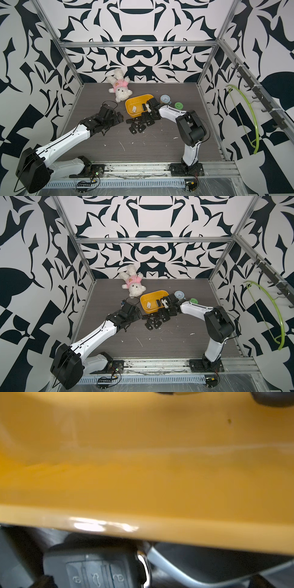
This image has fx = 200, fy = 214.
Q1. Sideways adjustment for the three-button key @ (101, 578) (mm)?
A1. left 32

